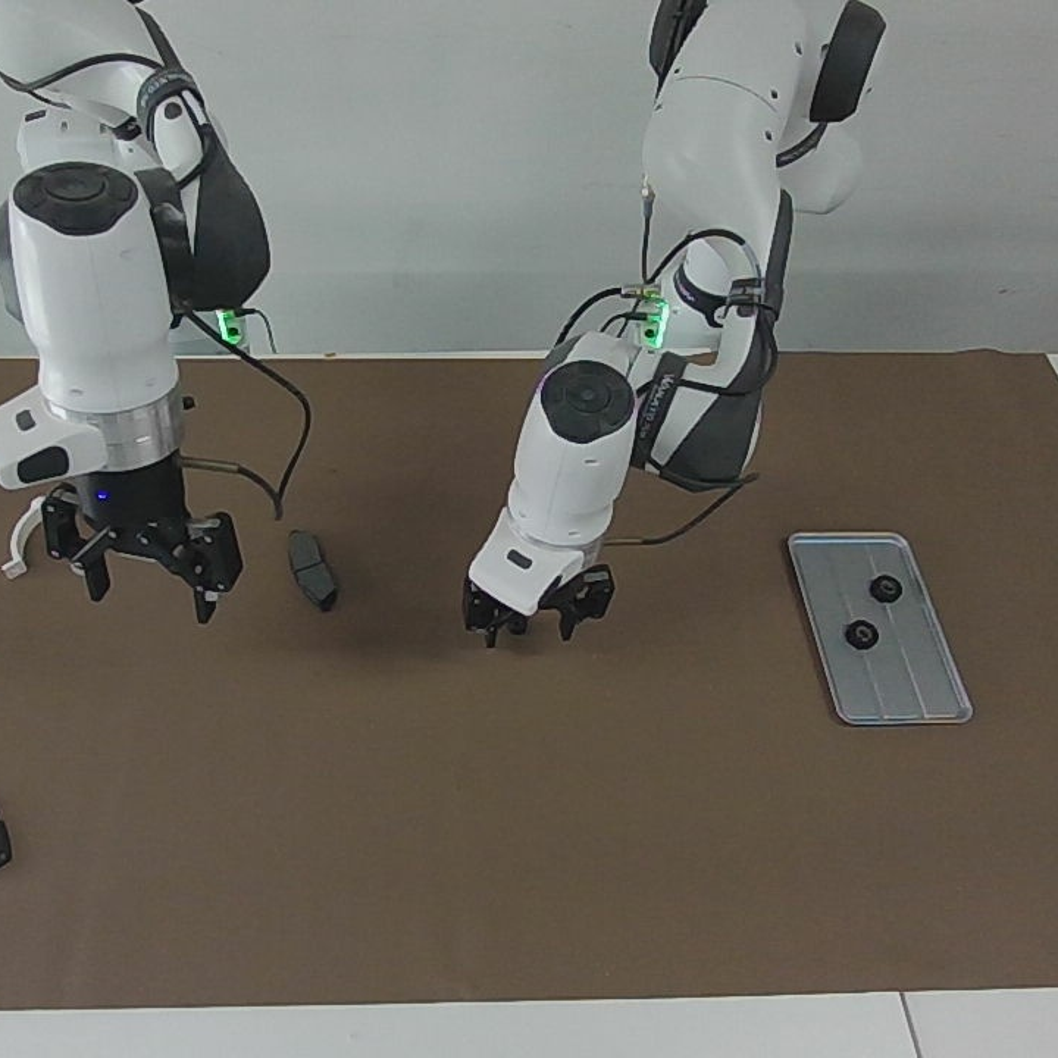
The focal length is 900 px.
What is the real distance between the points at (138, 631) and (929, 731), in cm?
84.5
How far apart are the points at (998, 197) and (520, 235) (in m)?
0.965
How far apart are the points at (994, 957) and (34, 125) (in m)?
1.340
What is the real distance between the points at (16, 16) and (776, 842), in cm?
93.8
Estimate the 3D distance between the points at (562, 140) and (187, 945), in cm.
147.1
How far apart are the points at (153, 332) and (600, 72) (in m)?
1.293
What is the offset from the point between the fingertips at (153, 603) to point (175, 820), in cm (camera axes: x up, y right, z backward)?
-21.8, -1.9, -12.2
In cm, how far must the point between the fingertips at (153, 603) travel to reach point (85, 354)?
26.0
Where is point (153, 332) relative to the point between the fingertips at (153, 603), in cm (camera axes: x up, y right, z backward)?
18.3, 6.0, 18.2
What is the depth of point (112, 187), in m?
0.521
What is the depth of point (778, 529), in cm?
107.4
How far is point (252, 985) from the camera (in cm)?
78.5
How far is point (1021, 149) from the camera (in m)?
1.739
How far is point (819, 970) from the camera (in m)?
0.796
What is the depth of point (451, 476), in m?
1.119
